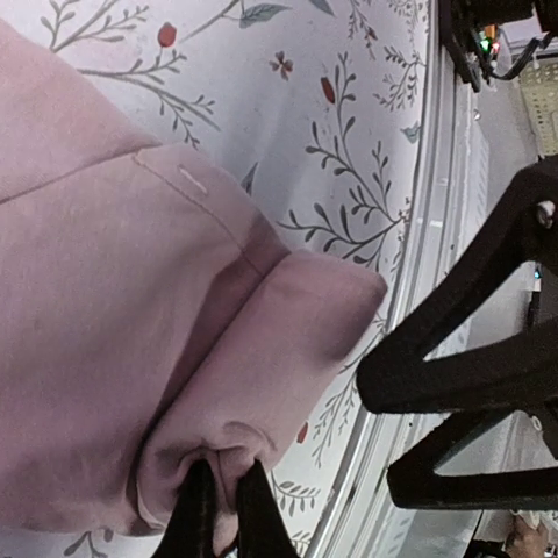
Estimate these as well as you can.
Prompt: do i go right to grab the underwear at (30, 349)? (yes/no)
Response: No.

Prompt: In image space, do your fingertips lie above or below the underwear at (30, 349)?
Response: Below.

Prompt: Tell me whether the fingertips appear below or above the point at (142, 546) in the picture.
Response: Above.

